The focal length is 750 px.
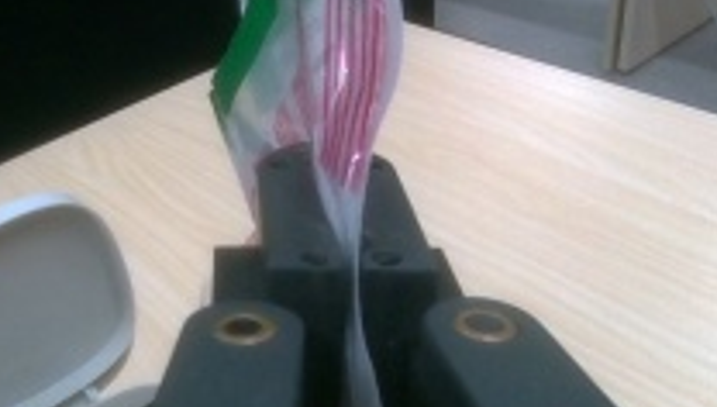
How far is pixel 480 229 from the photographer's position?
19.29 inches

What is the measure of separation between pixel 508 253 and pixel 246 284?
0.396 meters

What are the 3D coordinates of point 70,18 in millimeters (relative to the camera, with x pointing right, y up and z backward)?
(-432, 277, -1064)

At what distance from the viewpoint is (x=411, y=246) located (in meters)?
0.087

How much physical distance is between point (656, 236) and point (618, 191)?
0.047m

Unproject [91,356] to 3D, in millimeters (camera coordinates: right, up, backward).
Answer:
(-98, -56, -267)

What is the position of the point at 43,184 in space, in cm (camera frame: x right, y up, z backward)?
(-24.7, 1.4, -55.9)

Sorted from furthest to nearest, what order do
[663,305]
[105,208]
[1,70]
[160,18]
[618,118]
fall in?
1. [160,18]
2. [1,70]
3. [618,118]
4. [105,208]
5. [663,305]

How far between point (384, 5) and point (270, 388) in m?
0.062

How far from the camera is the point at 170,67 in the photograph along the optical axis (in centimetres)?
122.1

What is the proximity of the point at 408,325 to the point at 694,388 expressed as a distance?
348mm

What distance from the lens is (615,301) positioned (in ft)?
1.426

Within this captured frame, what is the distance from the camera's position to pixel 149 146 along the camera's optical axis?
0.593 meters

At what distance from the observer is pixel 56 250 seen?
0.241 m

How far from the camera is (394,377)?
82mm

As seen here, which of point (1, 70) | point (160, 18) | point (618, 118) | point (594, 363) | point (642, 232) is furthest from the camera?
point (160, 18)

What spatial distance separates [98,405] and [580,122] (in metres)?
0.432

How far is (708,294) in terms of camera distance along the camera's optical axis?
1.427 feet

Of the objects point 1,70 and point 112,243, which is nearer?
point 112,243

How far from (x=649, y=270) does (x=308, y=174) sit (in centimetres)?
38.9

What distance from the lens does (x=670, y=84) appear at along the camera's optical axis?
1.851 meters

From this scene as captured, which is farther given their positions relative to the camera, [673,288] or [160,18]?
[160,18]

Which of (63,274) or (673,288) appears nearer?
(63,274)
